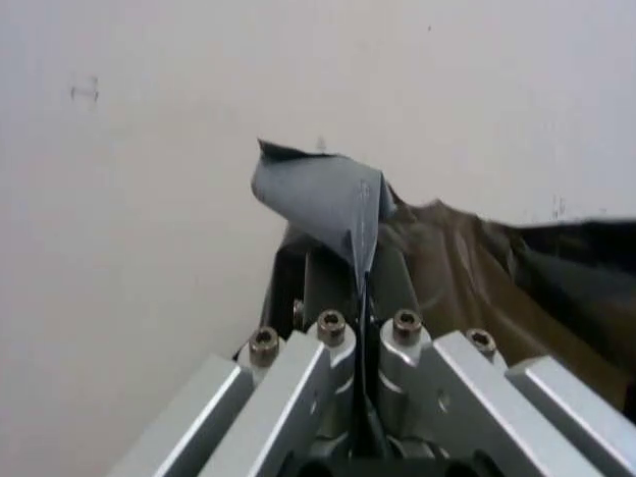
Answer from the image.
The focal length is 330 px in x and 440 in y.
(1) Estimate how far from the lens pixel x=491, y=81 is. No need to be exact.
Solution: around 0.60 m
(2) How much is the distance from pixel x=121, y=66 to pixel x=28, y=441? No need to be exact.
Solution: around 0.31 m
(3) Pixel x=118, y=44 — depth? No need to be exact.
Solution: around 0.36 m
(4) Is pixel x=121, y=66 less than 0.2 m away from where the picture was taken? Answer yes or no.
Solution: no
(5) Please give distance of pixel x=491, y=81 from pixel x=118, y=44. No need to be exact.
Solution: around 0.59 m
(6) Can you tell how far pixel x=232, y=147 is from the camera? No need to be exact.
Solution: around 0.42 m
